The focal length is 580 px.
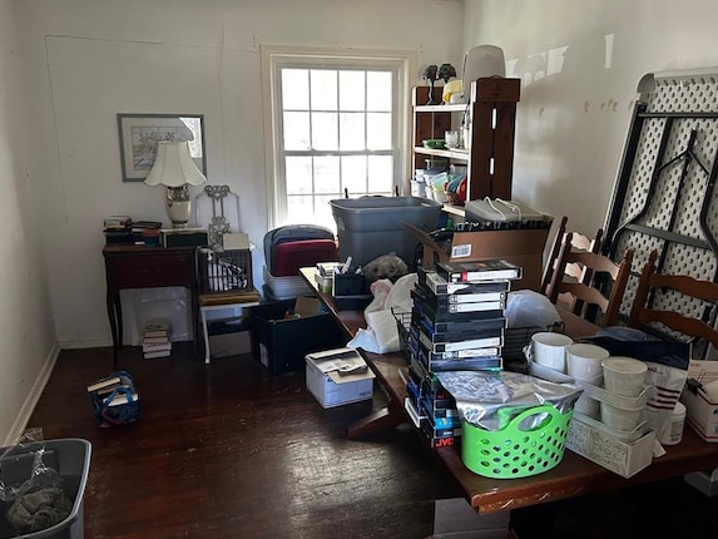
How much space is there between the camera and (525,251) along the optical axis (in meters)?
2.28

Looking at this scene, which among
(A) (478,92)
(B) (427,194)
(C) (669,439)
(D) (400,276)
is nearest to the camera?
(C) (669,439)

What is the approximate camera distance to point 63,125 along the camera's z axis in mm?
3685

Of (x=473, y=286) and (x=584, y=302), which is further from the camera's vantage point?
(x=584, y=302)

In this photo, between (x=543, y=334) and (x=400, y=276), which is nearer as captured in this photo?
(x=543, y=334)

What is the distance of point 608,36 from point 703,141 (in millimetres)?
827

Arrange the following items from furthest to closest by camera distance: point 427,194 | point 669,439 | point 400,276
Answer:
point 427,194
point 400,276
point 669,439

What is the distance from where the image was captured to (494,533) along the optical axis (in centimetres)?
167

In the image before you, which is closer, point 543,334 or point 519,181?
point 543,334

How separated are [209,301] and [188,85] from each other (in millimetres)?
1427

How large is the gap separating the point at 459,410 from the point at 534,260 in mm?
1196

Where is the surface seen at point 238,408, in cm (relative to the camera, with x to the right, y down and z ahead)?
(-63, 73, 310)

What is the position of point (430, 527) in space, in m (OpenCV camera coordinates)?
(0.27, 0.96, 2.16)

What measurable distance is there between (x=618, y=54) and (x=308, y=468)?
2.38 m

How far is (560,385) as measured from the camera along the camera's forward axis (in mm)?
1313

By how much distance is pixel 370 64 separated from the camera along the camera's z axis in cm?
417

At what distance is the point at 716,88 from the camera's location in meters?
2.18

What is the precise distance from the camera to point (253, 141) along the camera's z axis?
404 centimetres

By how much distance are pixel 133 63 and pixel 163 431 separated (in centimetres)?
231

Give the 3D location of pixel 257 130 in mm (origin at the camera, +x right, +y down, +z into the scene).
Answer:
(-700, -958, 4030)

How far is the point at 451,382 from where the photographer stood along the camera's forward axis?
1.35 meters

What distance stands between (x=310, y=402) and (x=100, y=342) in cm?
177

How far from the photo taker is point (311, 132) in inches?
165
